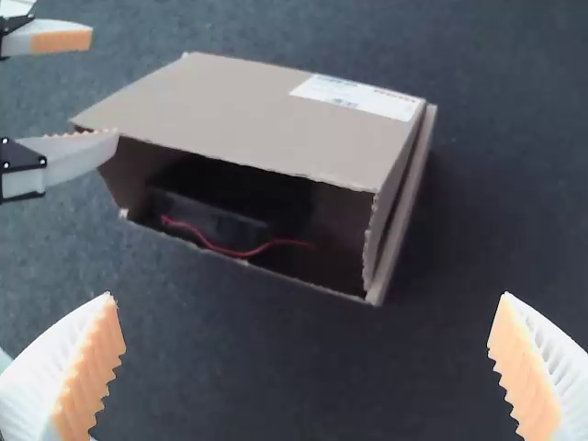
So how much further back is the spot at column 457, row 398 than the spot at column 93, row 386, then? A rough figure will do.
0.23 meters
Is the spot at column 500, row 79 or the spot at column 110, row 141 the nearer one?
The spot at column 110, row 141
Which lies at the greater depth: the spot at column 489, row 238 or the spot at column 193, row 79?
The spot at column 489, row 238
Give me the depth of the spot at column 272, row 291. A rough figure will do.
0.38 meters
